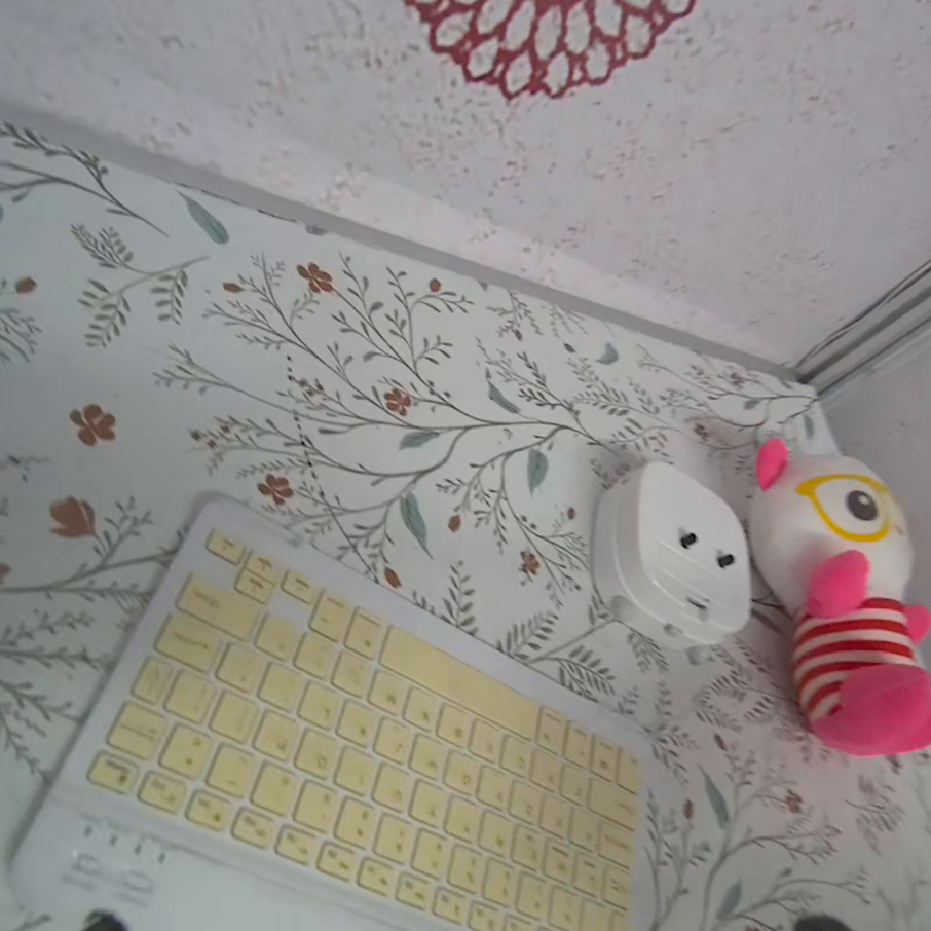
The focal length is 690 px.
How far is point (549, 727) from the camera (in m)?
0.320
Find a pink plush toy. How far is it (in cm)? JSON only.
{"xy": [828, 521], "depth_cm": 43.0}
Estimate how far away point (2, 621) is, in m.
0.223
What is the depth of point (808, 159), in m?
0.467
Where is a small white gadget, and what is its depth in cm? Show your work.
Pixel: (670, 551)
Opposite edges: (672, 466), (672, 644)
Size in pixels = 644 - 466 = 178 px
Actual size: about 9.5 cm
Depth = focal length * actual size / size in pixels = 690 * 9.5 / 178 = 36.8 cm
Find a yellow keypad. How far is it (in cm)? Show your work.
Pixel: (335, 747)
Opposite edges: (141, 653), (632, 856)
Size in pixels = sqrt((632 - 141)^2 + (856 - 653)^2) = 531 px
Actual size: about 22.3 cm
Depth = focal length * actual size / size in pixels = 690 * 22.3 / 531 = 29.0 cm
